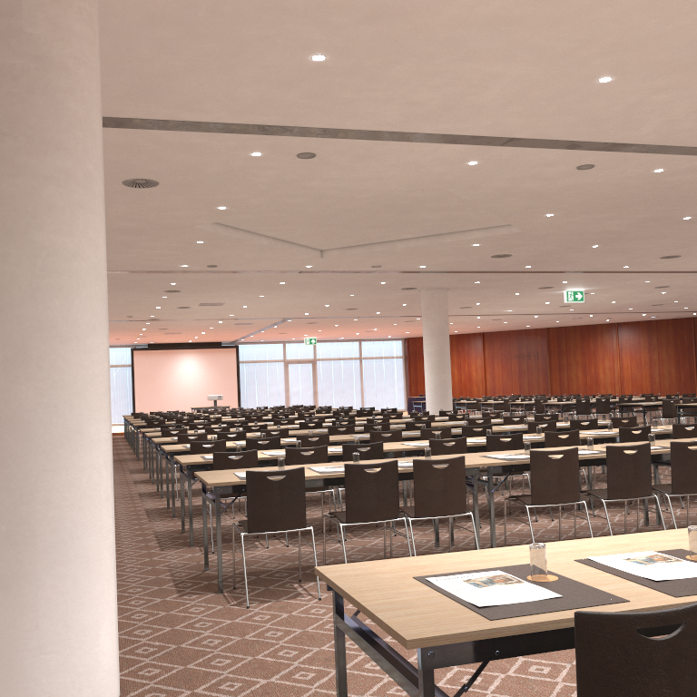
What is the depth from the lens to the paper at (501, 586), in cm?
260.7
